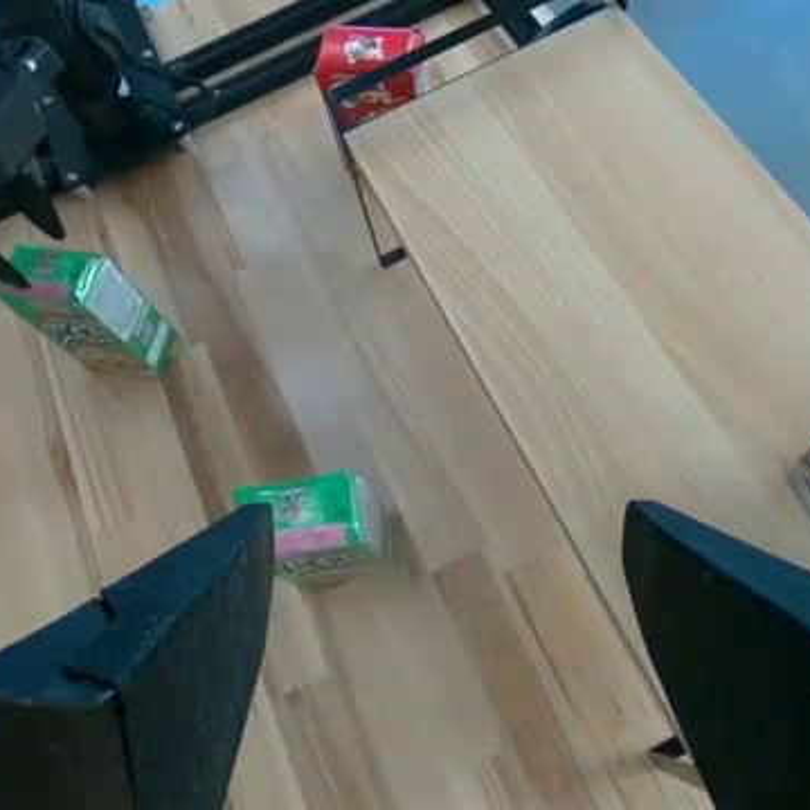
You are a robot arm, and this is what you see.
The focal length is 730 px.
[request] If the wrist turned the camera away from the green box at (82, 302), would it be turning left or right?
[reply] Right
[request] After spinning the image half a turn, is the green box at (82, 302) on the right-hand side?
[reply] Yes
